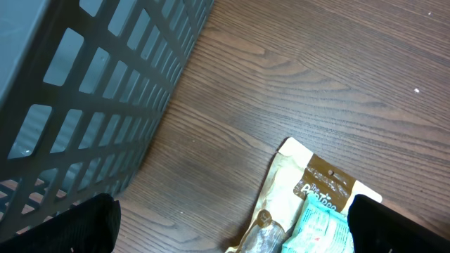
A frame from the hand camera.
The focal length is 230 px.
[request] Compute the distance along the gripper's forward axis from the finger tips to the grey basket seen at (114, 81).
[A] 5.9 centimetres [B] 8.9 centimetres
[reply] [B] 8.9 centimetres
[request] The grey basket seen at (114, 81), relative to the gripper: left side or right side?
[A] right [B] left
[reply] [B] left
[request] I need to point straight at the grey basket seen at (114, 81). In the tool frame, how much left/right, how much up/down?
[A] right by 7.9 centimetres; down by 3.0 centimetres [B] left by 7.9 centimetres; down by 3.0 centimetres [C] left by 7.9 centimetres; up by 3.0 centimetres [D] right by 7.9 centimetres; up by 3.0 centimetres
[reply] [C] left by 7.9 centimetres; up by 3.0 centimetres
